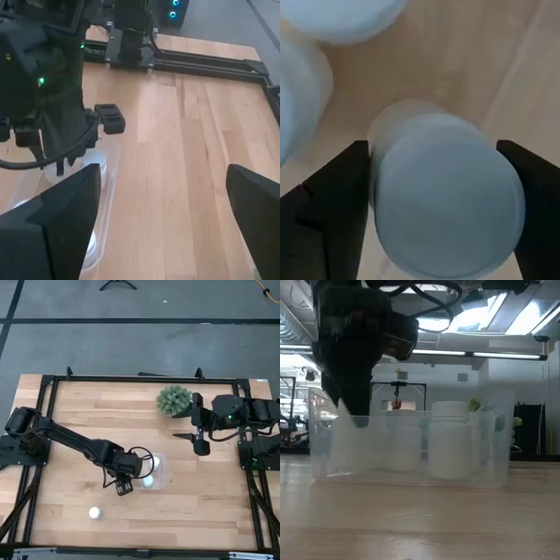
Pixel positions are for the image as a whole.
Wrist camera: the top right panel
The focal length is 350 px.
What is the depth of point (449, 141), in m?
0.081
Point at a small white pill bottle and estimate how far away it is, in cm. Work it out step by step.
Position in the image: (443, 189)
Opposite edges: (370, 194), (521, 185)
Apparent span = √((521 − 370)² + (194 − 185)²) = 151 px
True span ≈ 3.5 cm
Depth = focal length × true span / apparent span = 350 × 3.5 / 151 = 8.1 cm
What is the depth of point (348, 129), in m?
0.158
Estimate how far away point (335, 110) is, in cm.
15.6
